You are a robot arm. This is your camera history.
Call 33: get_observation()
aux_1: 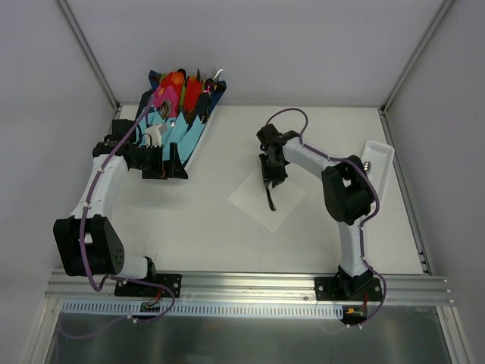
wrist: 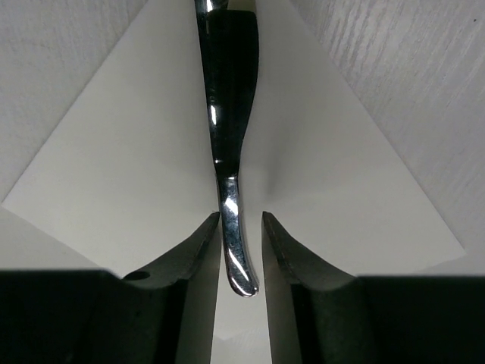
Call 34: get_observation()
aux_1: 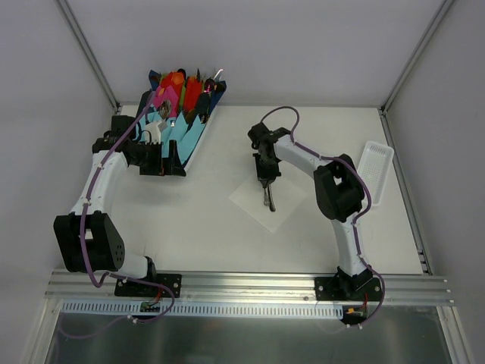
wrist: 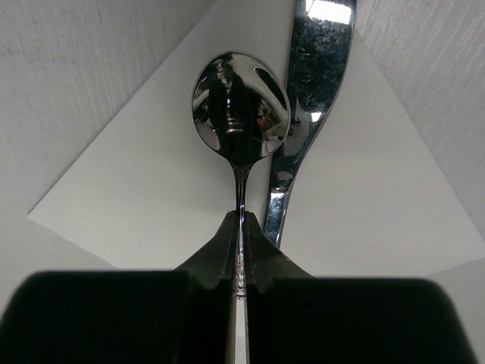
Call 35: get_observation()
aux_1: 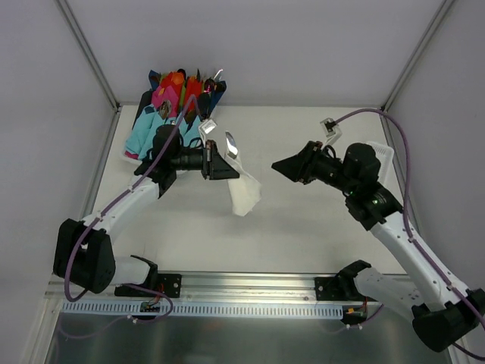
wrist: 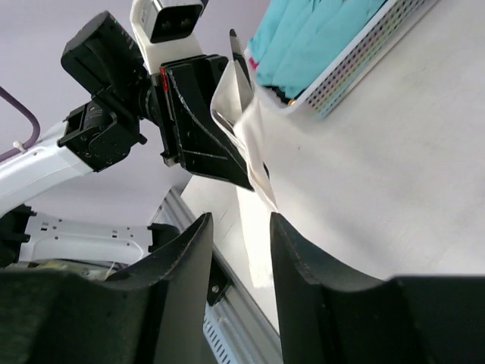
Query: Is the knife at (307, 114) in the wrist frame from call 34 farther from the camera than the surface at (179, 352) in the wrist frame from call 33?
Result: yes
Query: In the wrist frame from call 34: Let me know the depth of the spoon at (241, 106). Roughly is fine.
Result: 11 centimeters
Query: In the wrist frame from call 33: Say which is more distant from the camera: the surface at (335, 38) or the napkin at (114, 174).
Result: the napkin at (114, 174)
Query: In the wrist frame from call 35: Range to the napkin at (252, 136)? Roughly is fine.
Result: 23 centimeters
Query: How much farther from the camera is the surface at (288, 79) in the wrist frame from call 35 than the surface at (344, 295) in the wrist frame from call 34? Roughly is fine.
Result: 45 centimeters
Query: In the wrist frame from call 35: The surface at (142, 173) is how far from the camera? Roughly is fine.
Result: 82 centimeters
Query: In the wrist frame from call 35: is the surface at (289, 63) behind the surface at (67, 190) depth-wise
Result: no
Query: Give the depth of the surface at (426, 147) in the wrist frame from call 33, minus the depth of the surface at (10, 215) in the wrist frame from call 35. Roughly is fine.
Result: -29 centimeters
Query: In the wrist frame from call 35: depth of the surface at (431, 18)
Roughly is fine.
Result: 48 centimeters
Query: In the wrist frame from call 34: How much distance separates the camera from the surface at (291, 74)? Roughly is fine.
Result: 11 centimeters
